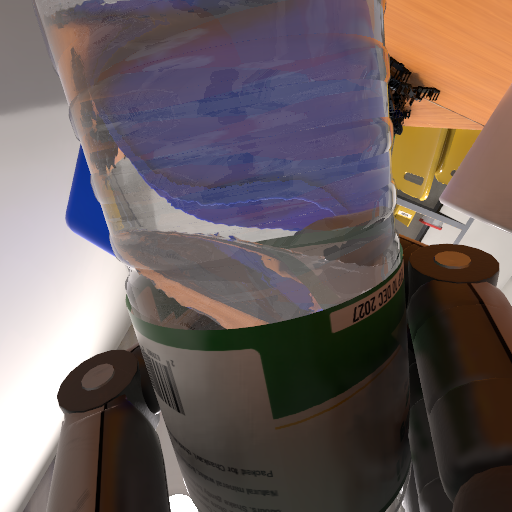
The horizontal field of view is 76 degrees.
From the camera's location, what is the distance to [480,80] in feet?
0.882

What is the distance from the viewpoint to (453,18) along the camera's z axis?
0.194 metres

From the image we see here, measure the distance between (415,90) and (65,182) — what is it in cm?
74.0

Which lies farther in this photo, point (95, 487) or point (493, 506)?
point (95, 487)

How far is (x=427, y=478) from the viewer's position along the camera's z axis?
61 millimetres

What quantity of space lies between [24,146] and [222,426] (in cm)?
69.3

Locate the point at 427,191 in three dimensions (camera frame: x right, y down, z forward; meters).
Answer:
(0.667, -0.251, 1.280)

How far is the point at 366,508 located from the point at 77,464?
58mm

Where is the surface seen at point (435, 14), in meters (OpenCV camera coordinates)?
(0.108, -0.145, 0.198)

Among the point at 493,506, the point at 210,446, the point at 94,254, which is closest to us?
the point at 493,506

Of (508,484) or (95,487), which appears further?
(95,487)

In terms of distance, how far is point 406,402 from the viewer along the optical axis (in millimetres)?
70

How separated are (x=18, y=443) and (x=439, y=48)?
141.8cm

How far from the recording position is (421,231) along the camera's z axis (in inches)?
112.02

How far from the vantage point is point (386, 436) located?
6.3 cm

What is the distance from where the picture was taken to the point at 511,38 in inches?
7.49

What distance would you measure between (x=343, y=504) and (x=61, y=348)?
131.5cm

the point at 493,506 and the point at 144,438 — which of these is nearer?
the point at 493,506

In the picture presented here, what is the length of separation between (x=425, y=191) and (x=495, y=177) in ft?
4.348

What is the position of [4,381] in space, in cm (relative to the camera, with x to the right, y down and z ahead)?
(-61.7, 30.8, 80.8)

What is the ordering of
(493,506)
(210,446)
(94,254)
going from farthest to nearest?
1. (94,254)
2. (210,446)
3. (493,506)

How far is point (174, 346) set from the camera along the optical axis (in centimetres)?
5.4

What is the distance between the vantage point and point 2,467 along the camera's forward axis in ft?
3.235
